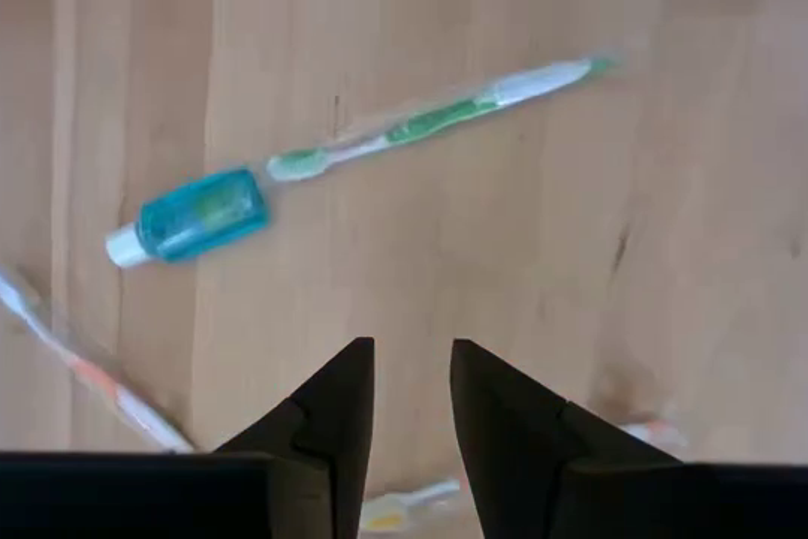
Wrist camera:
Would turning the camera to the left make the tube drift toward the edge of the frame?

no

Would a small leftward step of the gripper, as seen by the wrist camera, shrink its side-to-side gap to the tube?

yes

